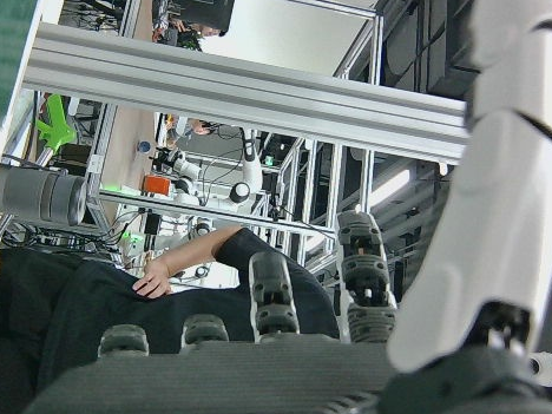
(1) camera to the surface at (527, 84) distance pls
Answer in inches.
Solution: 4.2 inches.
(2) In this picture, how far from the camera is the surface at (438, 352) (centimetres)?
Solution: 10.0 centimetres.
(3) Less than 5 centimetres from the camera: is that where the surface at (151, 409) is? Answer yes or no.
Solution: No.
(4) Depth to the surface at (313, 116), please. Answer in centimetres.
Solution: 53.7 centimetres.
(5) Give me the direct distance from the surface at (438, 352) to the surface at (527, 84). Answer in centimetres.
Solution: 5.3 centimetres.
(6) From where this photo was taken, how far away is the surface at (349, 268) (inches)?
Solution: 9.0 inches.
